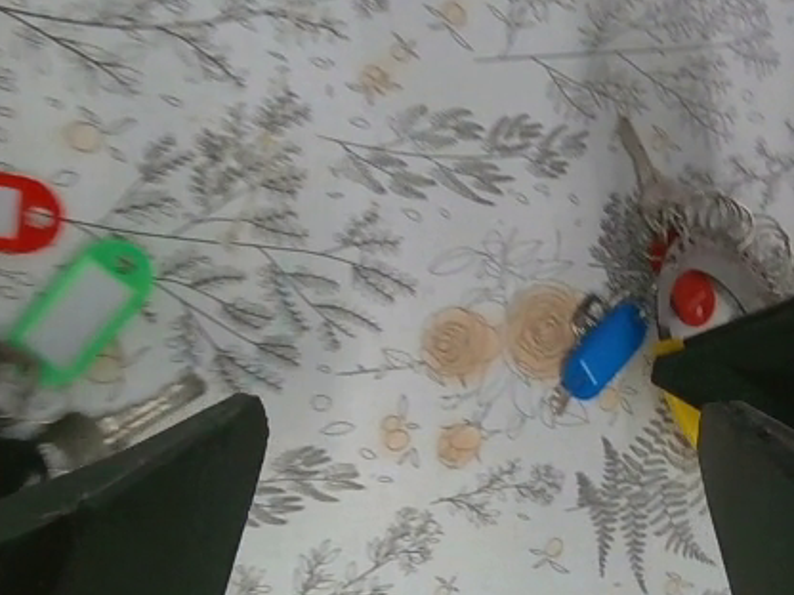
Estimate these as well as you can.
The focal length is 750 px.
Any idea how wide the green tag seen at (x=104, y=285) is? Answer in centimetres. 2.3 centimetres
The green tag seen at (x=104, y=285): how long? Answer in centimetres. 4.3 centimetres
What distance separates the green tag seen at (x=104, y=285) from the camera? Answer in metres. 0.220 metres
